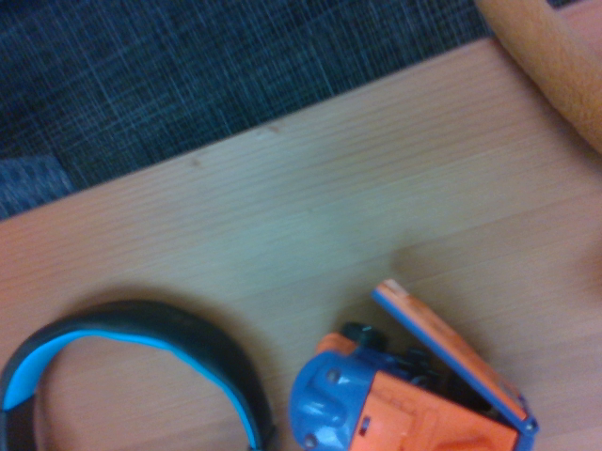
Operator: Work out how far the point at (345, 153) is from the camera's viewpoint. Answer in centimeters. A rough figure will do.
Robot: 21 cm or so.
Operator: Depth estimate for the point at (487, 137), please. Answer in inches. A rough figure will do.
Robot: Approximately 8 in.
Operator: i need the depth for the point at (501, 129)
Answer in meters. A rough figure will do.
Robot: About 0.20 m.
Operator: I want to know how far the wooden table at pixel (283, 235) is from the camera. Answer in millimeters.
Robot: 223 mm.
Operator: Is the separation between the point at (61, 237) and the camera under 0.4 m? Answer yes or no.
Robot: Yes
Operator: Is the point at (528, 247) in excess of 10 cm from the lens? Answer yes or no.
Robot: Yes
